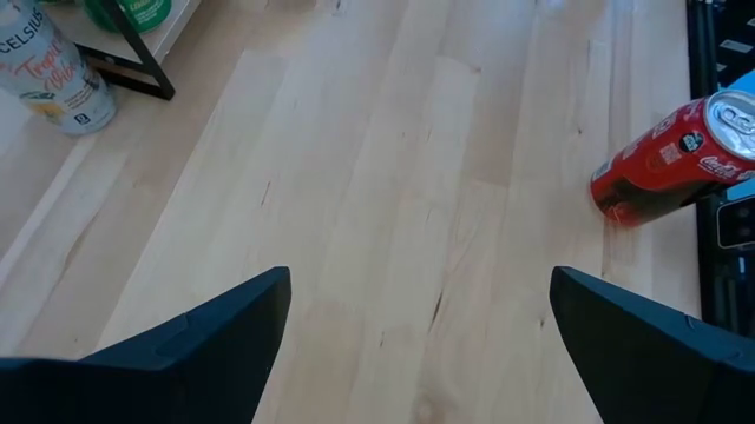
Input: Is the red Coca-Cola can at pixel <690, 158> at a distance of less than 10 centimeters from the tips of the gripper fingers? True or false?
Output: false
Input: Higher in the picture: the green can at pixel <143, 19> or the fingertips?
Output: the green can at pixel <143, 19>
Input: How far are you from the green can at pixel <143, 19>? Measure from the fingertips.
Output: 31.9 centimeters
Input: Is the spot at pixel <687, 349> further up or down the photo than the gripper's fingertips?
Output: down
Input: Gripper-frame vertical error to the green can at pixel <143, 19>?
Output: 9.9 centimeters up
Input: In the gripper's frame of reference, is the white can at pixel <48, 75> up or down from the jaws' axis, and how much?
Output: 5.7 centimeters up
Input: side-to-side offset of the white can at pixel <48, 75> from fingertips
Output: 24.5 centimeters to the left
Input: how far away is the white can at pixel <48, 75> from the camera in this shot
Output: 26.7 centimeters
